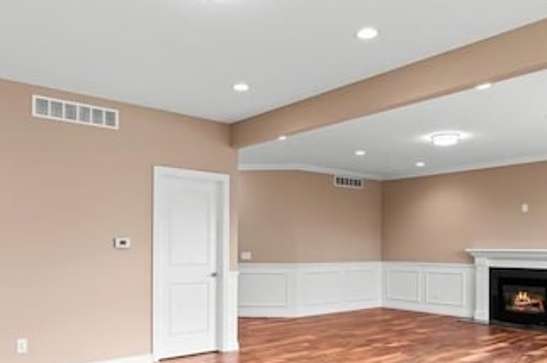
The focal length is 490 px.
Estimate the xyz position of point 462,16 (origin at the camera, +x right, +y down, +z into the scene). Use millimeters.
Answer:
(1225, -1047, 3275)

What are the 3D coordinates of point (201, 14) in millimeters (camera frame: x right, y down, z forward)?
(-460, -1053, 3307)

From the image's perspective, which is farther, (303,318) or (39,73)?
(303,318)

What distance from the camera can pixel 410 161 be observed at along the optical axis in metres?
8.55

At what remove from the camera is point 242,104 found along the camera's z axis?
17.3 feet

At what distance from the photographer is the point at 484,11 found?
320 centimetres

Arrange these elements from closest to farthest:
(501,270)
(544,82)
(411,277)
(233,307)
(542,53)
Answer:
1. (542,53)
2. (544,82)
3. (233,307)
4. (501,270)
5. (411,277)

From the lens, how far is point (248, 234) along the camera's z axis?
893 centimetres

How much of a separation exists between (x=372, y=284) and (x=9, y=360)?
7175mm

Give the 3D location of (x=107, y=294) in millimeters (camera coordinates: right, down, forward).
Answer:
(-1698, 1175, 4928)

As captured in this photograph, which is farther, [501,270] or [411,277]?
[411,277]

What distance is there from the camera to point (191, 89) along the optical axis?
4.80 meters

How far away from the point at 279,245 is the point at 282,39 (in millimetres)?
5617

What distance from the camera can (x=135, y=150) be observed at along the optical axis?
5.29 meters

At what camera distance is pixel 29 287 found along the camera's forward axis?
4.47 m

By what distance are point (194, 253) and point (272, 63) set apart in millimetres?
2565

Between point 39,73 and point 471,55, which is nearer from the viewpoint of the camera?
point 471,55

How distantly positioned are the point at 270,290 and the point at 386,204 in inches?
129

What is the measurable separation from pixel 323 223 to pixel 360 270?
1362 mm

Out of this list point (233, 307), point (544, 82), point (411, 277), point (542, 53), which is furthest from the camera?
point (411, 277)

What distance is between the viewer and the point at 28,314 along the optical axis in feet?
14.5

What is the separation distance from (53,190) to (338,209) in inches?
234

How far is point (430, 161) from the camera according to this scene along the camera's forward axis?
8.53 metres
